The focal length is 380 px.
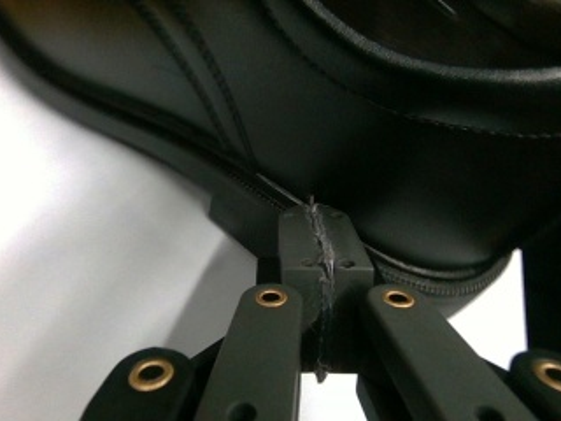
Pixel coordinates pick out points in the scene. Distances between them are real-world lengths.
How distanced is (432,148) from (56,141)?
13.4cm

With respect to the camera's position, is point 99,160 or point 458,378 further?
point 99,160

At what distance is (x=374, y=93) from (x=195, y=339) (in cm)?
9.2

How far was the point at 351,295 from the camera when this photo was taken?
0.259 feet

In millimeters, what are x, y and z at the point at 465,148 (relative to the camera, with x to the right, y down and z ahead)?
(45, -15, 94)

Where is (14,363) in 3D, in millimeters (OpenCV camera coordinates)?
(-75, 44, 106)

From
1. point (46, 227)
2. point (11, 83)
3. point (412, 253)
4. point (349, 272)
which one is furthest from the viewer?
point (11, 83)

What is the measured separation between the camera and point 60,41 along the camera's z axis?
122 mm

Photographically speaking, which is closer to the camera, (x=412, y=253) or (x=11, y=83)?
(x=412, y=253)

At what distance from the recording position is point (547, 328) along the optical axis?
248 millimetres

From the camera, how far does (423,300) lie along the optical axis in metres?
0.070

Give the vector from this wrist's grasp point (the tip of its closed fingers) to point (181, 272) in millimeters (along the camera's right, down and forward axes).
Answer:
(-44, 15, 20)

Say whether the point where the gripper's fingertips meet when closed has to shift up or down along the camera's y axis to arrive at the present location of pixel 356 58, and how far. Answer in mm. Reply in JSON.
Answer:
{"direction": "up", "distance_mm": 42}

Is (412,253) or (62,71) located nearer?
(412,253)

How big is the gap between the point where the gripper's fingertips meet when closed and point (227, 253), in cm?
3.5

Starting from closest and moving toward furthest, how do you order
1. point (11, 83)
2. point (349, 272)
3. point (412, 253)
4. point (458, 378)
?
point (458, 378)
point (349, 272)
point (412, 253)
point (11, 83)

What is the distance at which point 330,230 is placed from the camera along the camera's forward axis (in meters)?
0.092

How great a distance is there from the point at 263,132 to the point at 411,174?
4.1cm

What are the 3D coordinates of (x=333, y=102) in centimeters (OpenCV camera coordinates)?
(1.4, -2.9, 10.1)

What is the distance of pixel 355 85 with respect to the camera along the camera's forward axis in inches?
3.73

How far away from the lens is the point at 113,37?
0.104 m

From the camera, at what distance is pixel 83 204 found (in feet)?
0.446

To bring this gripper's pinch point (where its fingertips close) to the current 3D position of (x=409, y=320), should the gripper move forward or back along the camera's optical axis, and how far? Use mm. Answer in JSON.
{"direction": "back", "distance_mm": 48}

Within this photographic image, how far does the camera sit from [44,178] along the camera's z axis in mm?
136

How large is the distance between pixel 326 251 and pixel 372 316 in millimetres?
19

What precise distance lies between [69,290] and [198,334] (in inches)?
1.72

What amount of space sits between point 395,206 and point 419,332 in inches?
1.86
